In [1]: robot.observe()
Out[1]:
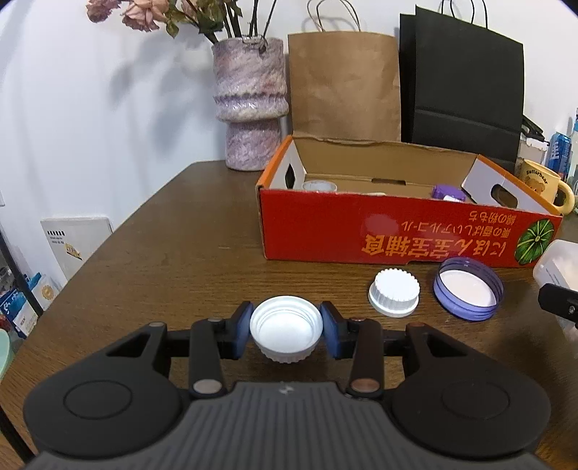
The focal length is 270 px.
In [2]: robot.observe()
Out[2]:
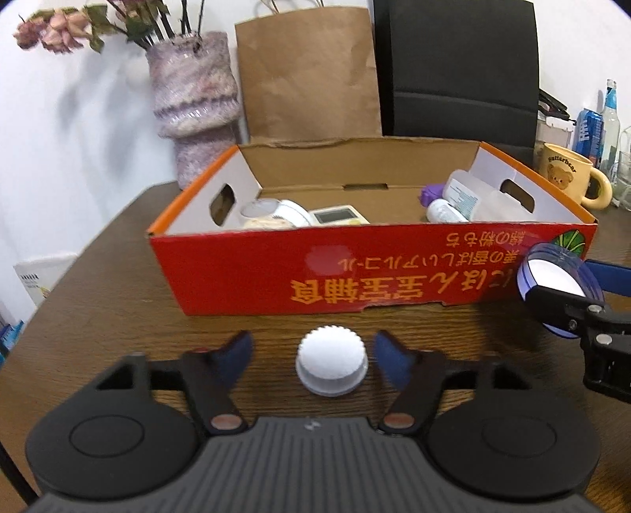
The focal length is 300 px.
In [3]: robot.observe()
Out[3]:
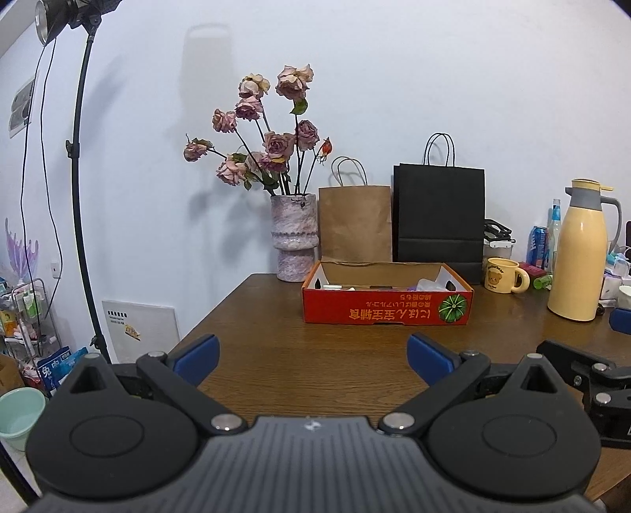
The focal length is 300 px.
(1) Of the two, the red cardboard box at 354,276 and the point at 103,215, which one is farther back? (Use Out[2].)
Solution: point at 103,215
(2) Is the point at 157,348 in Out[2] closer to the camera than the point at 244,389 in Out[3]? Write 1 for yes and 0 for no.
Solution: 1
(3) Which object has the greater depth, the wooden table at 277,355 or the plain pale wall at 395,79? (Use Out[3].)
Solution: plain pale wall
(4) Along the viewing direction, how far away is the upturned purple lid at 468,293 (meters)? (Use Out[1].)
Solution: 0.190
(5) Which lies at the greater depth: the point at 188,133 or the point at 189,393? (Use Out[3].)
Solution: point at 188,133
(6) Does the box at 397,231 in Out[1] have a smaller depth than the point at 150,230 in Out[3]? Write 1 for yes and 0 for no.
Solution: 1
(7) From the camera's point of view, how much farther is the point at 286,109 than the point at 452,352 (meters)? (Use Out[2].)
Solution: 0.230
